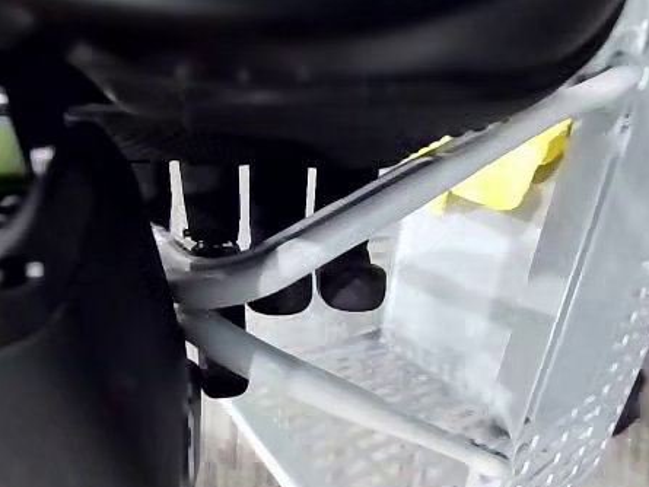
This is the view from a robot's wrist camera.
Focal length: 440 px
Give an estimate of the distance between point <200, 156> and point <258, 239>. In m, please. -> 0.043 m
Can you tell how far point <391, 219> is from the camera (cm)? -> 9.2 cm
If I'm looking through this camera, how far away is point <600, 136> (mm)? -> 158 mm
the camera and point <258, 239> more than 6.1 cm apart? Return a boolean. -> True
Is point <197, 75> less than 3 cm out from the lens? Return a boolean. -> False
